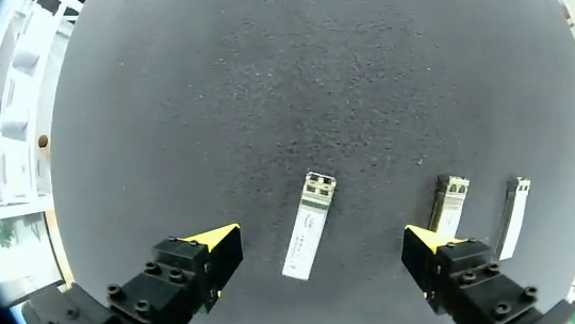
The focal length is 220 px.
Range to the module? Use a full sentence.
The estimated depth of the module from the camera is 0.10 meters.

